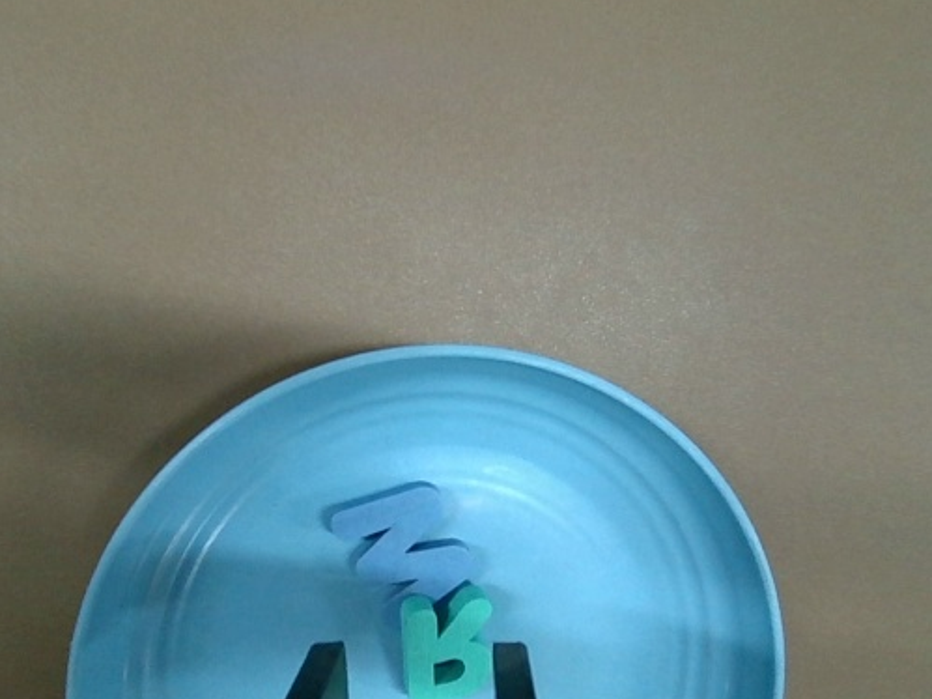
The end effector points straight at the blue plate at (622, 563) after shifting 5.8 cm right and 0.9 cm up.
The estimated depth of the blue plate from the camera is 21.8 cm.
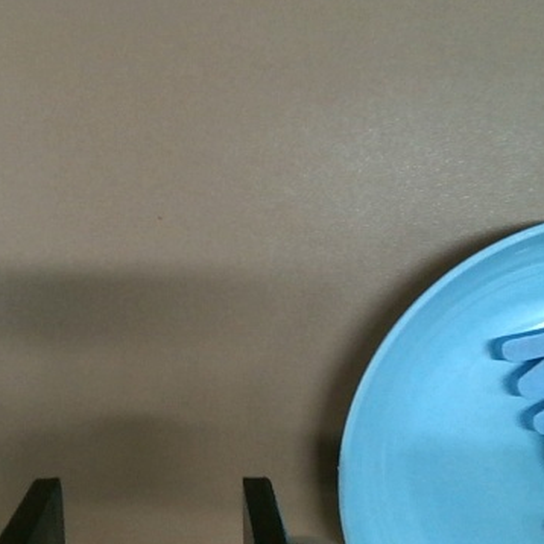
The estimated depth of the blue plate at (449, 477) from the camera is 22.9 cm.
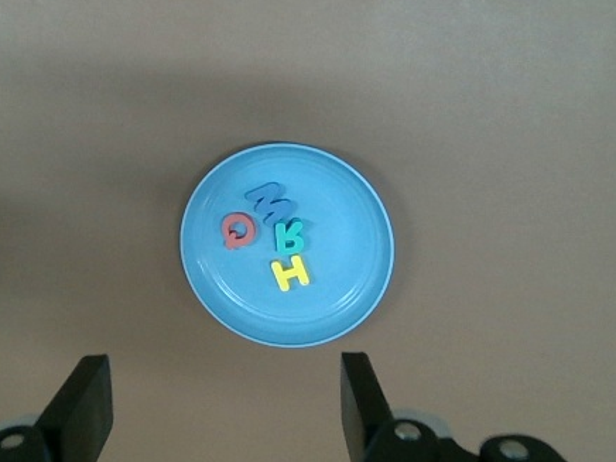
The estimated depth of the blue plate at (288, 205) from the camera is 51.1 cm.
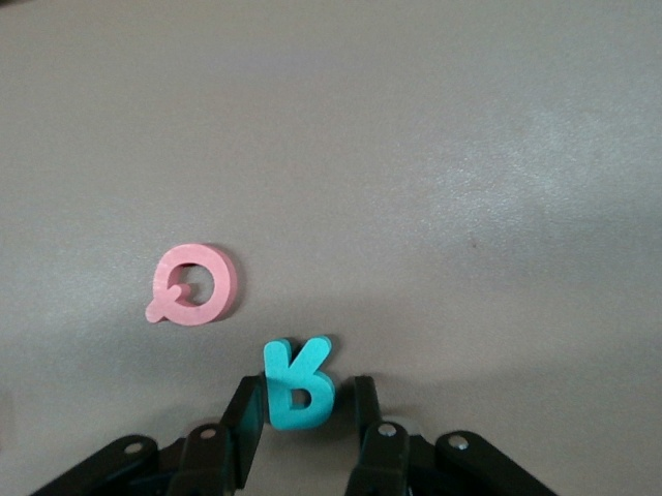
The estimated depth of the teal letter from the camera is 15.2 cm.
